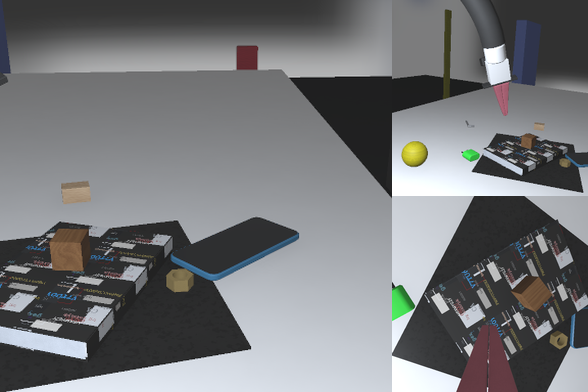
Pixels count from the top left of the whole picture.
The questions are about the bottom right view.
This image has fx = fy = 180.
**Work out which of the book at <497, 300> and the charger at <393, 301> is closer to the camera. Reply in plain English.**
Looking at the book at <497, 300> and the charger at <393, 301>, what sits nearer the lens is the charger.

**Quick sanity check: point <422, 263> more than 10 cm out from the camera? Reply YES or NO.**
YES.

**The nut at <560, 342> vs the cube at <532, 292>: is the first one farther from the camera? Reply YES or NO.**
YES.

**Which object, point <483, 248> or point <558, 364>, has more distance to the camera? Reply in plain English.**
Of point <483, 248> and point <558, 364>, the more remote from the camera is point <558, 364>.

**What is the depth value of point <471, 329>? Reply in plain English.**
The estimated depth of point <471, 329> from the camera is 25.6 cm.

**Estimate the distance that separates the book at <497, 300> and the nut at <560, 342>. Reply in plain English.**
The direct distance between the book at <497, 300> and the nut at <560, 342> works out to 15.3 cm.

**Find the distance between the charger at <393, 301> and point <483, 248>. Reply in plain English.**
Measured point to point, the charger at <393, 301> and point <483, 248> are 14.2 cm apart.

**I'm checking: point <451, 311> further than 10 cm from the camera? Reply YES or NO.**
YES.

